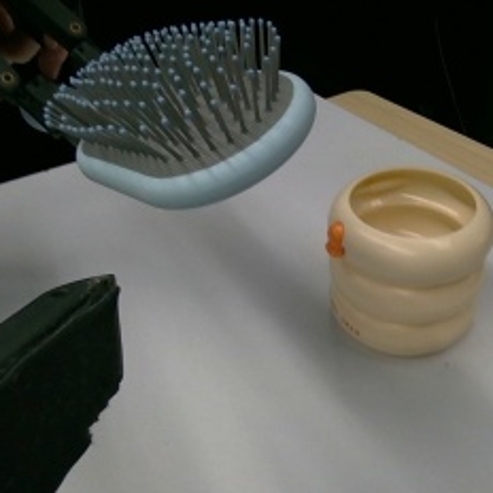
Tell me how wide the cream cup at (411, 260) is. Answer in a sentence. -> The real width of the cream cup at (411, 260) is roughly 96 mm.
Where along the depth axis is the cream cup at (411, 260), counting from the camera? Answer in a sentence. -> Looking through the camera, the cream cup at (411, 260) is about 256 mm away.
